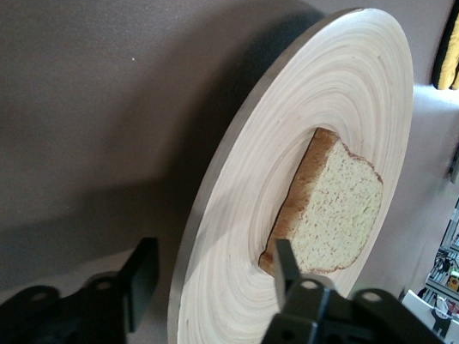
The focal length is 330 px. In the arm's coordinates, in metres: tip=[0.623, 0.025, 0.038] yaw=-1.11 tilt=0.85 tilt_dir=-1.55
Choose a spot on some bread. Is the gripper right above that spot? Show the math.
Bread: pixel (328, 214)
Going straight down, the gripper lands at: (200, 256)
Error right in the image ≈ 0.137 m
Error up in the image ≈ -0.049 m (measured parallel to the ground, though from here the point appears above the landing spot)
Image right, in the arm's axes = (cos(yaw), sin(yaw)) = (cos(-1.11), sin(-1.11)) = (0.445, -0.896)
Image up, in the arm's axes = (-sin(yaw), cos(yaw)) = (0.896, 0.445)
Move = error right * image right + error up * image up = 0.137 * (0.445, -0.896) + (-0.049) * (0.896, 0.445) = (0.017, -0.145) m
New position = tip + move = (0.623, 0.025) + (0.017, -0.145) = (0.640, -0.120) m
Length of the move = sqrt(0.017^2 + (-0.145)^2) = 0.146 m
Lined up (within 0.02 m)? 0.146 >= 0.02, so no
